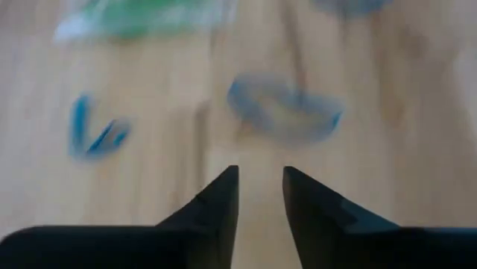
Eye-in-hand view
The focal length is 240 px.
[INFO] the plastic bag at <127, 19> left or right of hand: left
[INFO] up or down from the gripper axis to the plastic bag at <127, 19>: up
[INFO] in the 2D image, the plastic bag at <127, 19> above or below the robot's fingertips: above
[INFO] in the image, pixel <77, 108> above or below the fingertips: above
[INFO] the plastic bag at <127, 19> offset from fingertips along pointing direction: 5.3 inches
